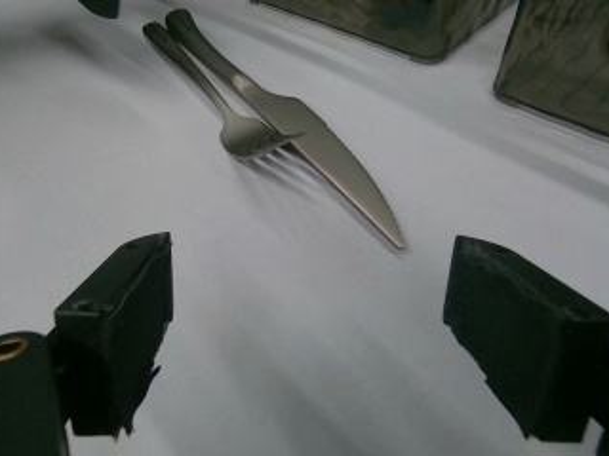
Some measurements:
[request] How far are the spot at pixel <375, 242> and the distance @ <307, 276> from each other? In m, please.
[reply] 0.028 m.
[request] How far are the knife @ <322, 143> and the spot at pixel <484, 164> from each other?
(A) 0.114 m
(B) 0.198 m
(C) 0.065 m
(D) 0.037 m
[reply] C
[request] How far are the spot at pixel <436, 67> and the spot at pixel <157, 388> from each other?
(A) 0.101 m
(B) 0.192 m
[reply] B
[request] How far are the spot at pixel <238, 25> and the spot at pixel <512, 143> from each other?
(A) 0.179 m
(B) 0.104 m
(C) 0.061 m
(D) 0.035 m
[reply] A
[request] i need the depth for the distance @ <307, 276>
(A) 0.145 m
(B) 0.090 m
(C) 0.055 m
(D) 0.034 m
[reply] A
[request] Can you tell if the spot at pixel <484, 164> is closer to the camera than the spot at pixel <238, 25>?
(A) Yes
(B) No
[reply] A
